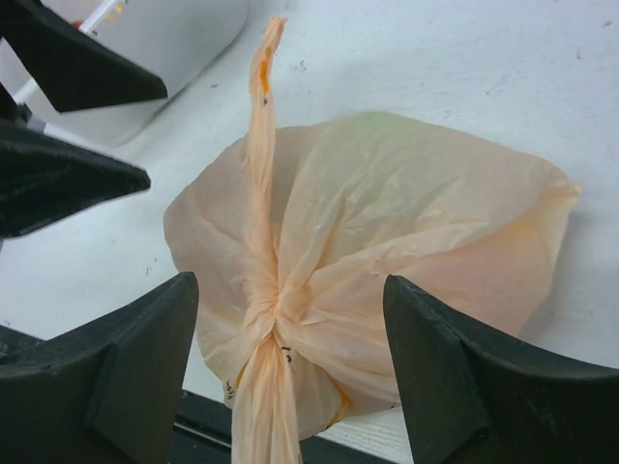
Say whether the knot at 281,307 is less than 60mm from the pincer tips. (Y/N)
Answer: N.
